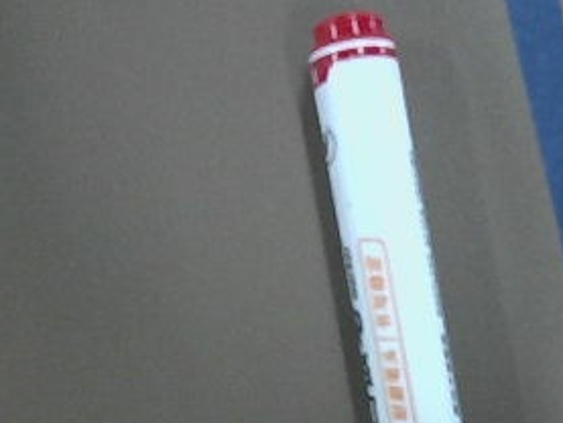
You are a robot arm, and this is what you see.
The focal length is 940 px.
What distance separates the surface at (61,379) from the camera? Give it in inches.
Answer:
6.9 inches.
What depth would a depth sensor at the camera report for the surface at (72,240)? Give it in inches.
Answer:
7.0 inches.
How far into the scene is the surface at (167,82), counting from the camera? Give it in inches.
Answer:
7.1 inches.
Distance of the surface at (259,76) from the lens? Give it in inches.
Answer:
7.0 inches.
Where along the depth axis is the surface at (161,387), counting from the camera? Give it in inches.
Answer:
6.8 inches.
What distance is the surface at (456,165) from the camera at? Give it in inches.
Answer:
6.8 inches.
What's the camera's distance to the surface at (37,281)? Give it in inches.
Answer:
7.0 inches.
